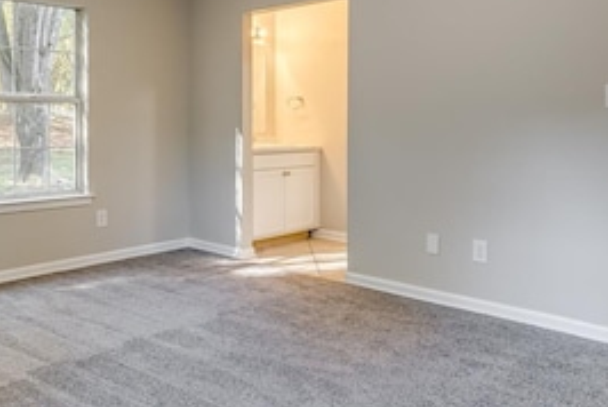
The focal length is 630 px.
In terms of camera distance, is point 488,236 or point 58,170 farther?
point 58,170

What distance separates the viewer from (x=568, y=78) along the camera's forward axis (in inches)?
133

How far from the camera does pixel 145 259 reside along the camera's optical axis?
5.18m

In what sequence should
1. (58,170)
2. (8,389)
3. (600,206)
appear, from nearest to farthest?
(8,389) < (600,206) < (58,170)

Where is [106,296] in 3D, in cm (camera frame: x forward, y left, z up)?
(409, 128, -57)

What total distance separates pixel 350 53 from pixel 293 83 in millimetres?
2304

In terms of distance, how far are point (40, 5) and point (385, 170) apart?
9.24 feet

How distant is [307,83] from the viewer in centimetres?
642

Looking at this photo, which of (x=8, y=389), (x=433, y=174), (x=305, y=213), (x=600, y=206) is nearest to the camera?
(x=8, y=389)

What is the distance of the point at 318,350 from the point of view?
3196 mm

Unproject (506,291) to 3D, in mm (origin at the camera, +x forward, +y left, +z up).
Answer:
(3769, -1140, -475)

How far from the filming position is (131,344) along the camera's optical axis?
3.24 m

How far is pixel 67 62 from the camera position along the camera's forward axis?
4729 millimetres

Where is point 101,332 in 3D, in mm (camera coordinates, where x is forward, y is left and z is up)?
(3405, 1081, -663)

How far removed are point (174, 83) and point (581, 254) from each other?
11.6ft

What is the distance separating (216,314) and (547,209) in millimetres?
1944

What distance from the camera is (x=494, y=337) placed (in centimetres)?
344

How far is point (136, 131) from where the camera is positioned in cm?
520

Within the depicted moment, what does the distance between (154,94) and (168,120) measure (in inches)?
10.4

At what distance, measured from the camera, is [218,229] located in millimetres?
5487

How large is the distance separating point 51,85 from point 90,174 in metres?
0.75

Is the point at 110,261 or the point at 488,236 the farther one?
the point at 110,261
